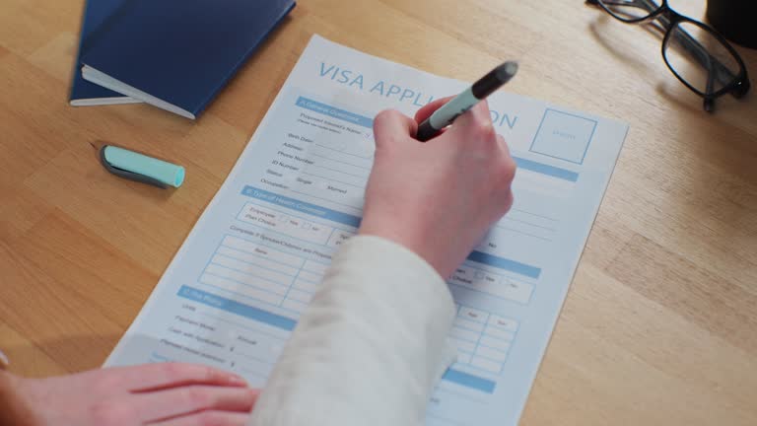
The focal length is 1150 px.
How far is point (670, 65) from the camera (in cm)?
73.9
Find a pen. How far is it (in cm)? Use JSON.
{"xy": [466, 101], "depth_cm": 64.2}
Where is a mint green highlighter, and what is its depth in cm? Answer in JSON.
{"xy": [141, 168], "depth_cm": 70.6}
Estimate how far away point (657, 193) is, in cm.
68.9
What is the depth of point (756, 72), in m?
0.73
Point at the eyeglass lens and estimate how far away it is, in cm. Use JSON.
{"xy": [700, 58], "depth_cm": 73.5}
